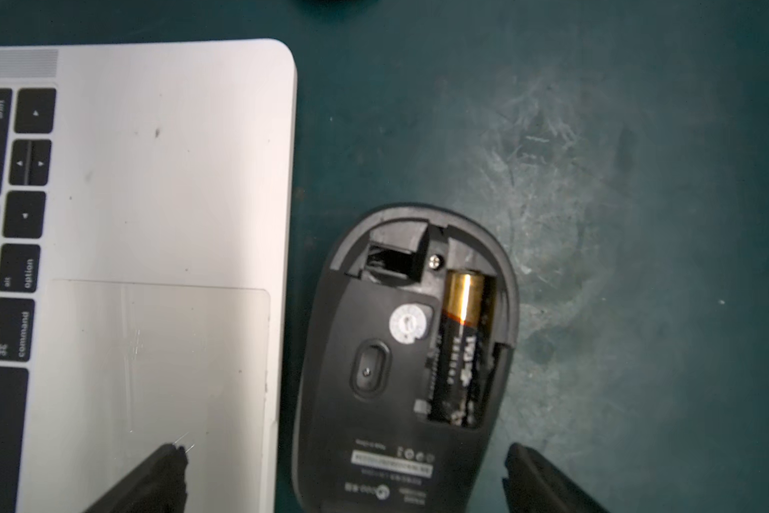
The black mouse relative to the end effector axis, up/down, as seen from the wrist camera? In inches, please. 1.0 inches up in the wrist view.
Say whether I should move up or down, in my camera's view, to point at the laptop. That's a move up.
Where's the laptop relative to the claw, left or right? Left.
lateral delta fingertips to the black mouse
In inches, please. For the black mouse: 0.7 inches right.
How much more forward travel do the fingers need to be level with the laptop? In inches, please. Estimated 2.4 inches.
How far must you still advance to be level with the black mouse? In inches, please. 0.3 inches or so.
